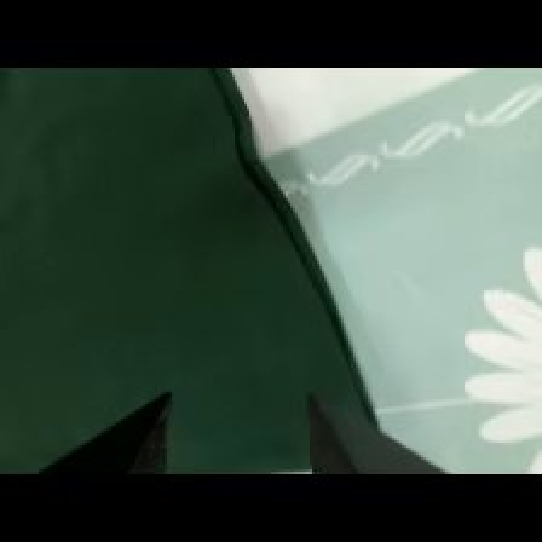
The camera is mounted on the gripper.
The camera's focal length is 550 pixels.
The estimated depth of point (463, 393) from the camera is 24.8 centimetres.
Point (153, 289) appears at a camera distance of 31.3 centimetres.
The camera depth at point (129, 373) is 33.7 centimetres.
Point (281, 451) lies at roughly 30.1 centimetres from the camera.
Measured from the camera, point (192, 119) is 27.9 centimetres away.
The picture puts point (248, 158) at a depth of 27.1 centimetres.
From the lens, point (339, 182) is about 25.4 centimetres away.
